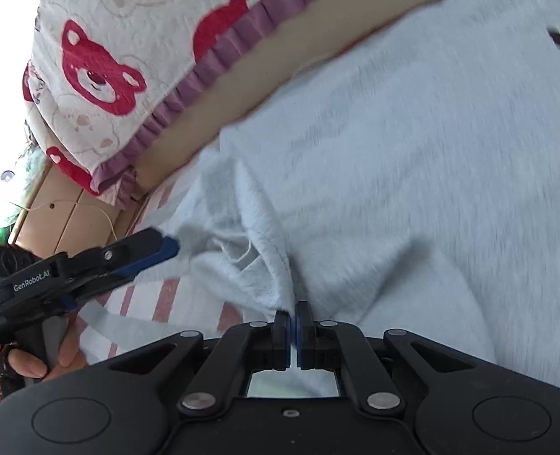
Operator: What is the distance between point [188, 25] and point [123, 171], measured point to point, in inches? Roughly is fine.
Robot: 19 in
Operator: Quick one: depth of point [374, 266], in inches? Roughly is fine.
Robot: 7 in
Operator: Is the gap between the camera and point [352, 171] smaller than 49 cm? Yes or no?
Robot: Yes
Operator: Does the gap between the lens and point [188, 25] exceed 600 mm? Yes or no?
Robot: No
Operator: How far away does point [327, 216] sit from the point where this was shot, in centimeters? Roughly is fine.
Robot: 26 cm
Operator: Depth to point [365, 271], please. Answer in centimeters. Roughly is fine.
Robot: 18 cm
